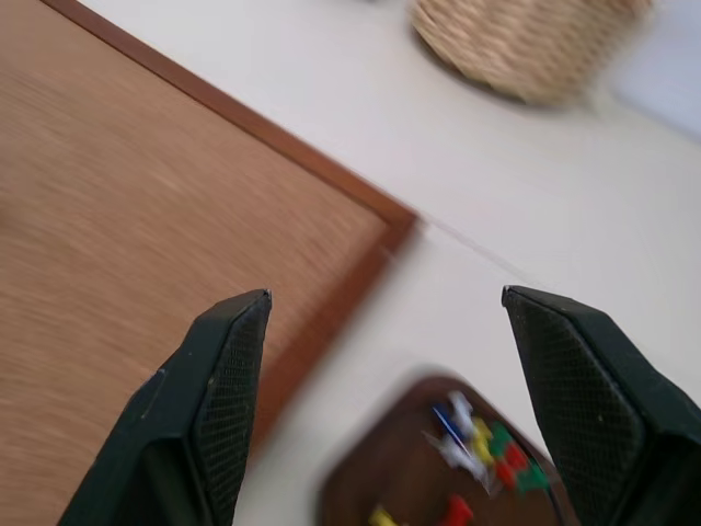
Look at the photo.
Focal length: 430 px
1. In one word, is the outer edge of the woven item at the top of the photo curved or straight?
Curved
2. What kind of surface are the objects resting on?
A plain white surface
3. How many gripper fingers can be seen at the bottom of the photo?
Two fingers
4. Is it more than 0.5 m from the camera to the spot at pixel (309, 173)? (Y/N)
N.
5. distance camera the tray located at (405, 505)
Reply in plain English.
Seen from the camera, the tray located at (405, 505) lies at a depth of 0.148 m.
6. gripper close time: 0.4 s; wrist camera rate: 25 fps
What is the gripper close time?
The gripper close time is 0.4 s.
